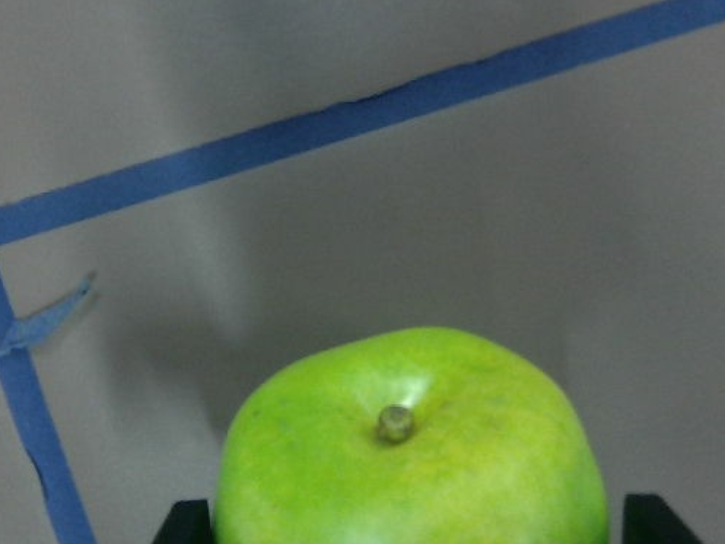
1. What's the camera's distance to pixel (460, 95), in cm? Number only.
17.6
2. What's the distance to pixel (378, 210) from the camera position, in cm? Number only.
17.8
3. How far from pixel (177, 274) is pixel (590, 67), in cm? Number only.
12.1
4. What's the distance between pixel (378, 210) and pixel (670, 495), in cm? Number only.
11.3
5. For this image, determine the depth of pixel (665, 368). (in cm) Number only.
18.5
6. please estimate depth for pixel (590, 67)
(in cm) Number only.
17.7
